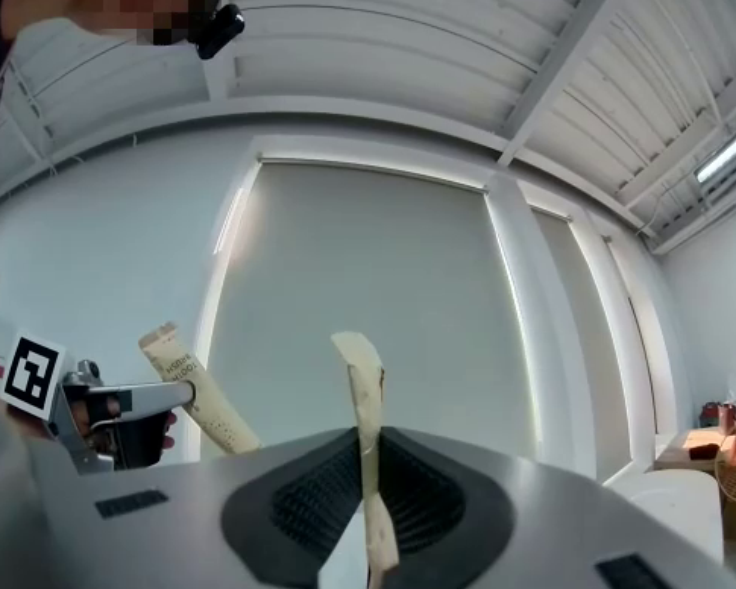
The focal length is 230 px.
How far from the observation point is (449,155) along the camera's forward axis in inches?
55.21

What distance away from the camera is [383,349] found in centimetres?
97.4

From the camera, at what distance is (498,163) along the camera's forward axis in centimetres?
149.1

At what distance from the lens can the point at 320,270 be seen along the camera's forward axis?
1075 mm

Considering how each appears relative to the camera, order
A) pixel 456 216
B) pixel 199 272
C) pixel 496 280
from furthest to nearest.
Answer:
pixel 456 216
pixel 496 280
pixel 199 272

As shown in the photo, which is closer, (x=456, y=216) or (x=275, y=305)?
(x=275, y=305)

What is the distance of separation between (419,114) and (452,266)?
992 millimetres

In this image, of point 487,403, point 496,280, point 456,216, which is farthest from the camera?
point 456,216

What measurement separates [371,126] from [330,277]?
3.713 ft

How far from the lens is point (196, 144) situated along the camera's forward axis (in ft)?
3.688

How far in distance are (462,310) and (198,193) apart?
1490mm

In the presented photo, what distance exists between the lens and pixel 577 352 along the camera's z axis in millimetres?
942

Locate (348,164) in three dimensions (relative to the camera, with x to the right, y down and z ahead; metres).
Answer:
(-0.129, -0.851, 1.402)

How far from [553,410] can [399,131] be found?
1.943 metres

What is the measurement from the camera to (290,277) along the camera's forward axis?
1034 mm

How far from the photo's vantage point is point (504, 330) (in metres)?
1.135

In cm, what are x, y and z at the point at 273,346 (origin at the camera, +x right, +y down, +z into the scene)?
(-39.1, 21.3, 89.2)

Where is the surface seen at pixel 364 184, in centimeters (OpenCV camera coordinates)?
(-2.0, -69.3, 137.7)

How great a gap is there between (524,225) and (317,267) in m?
1.289

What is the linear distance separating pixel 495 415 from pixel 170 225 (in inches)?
71.29

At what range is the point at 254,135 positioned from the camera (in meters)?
1.201

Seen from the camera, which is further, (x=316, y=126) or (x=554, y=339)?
(x=316, y=126)
